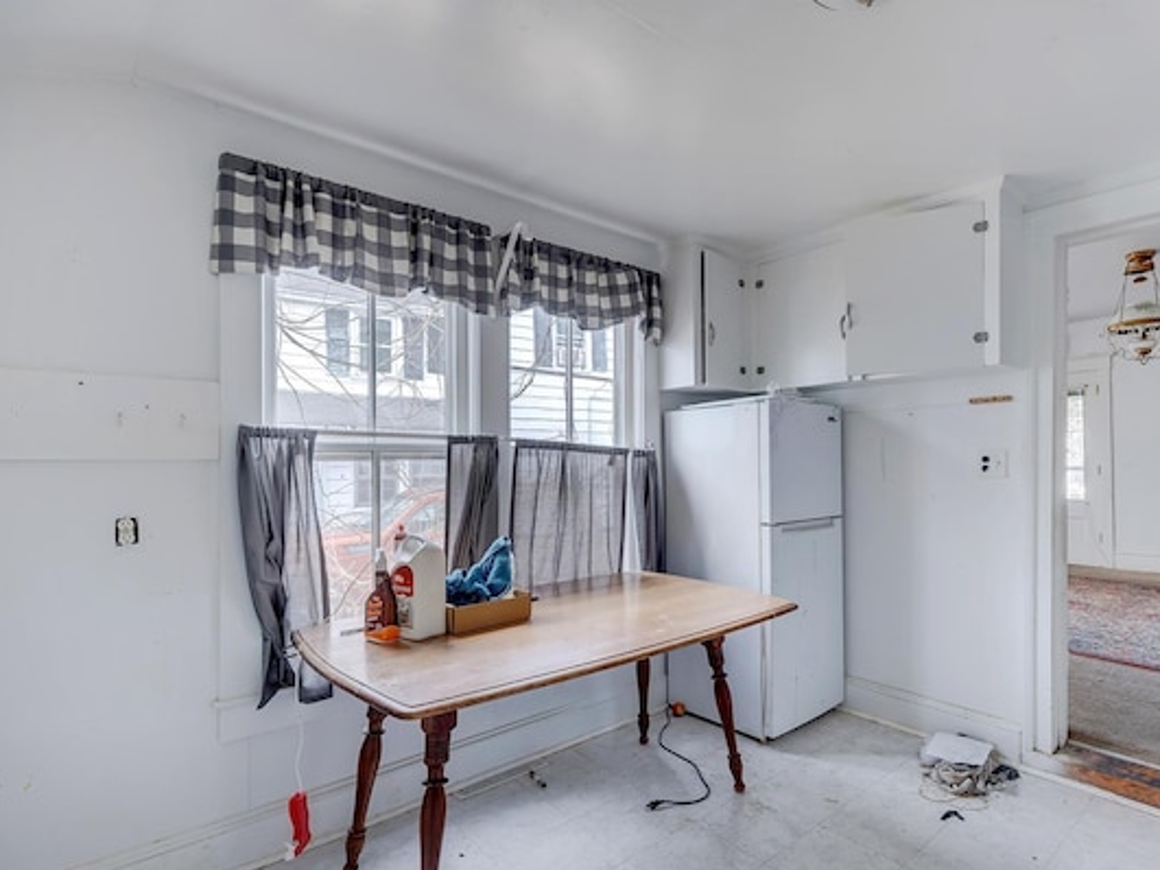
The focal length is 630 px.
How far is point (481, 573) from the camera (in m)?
2.09
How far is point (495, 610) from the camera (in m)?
1.99
